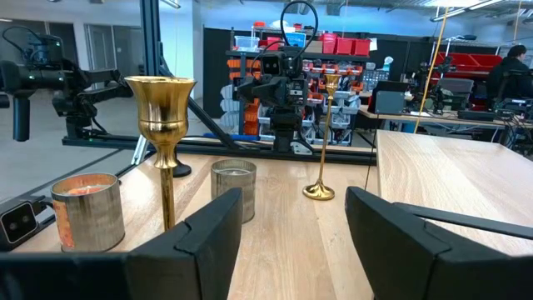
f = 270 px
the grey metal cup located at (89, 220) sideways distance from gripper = 23.9 cm to the left.
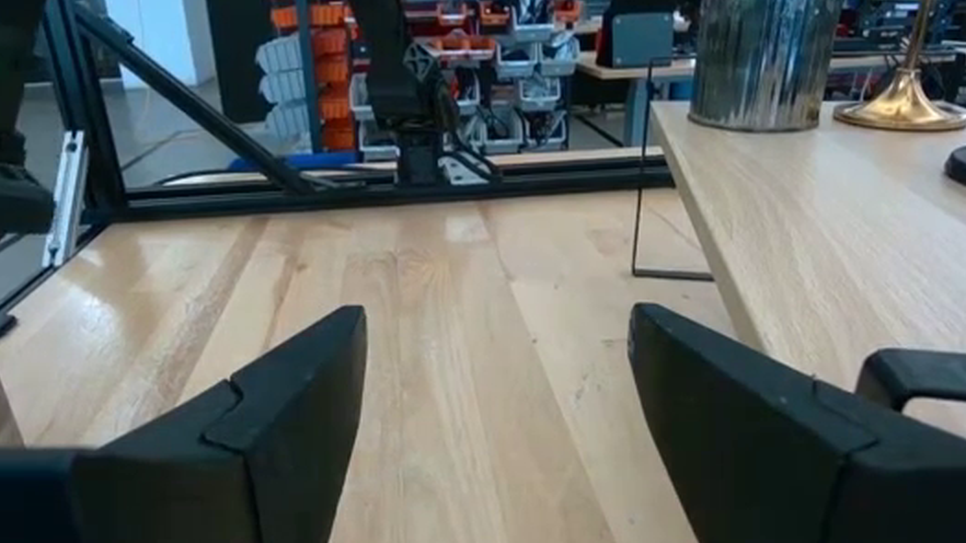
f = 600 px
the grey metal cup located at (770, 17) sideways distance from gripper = 17.7 cm to the right.
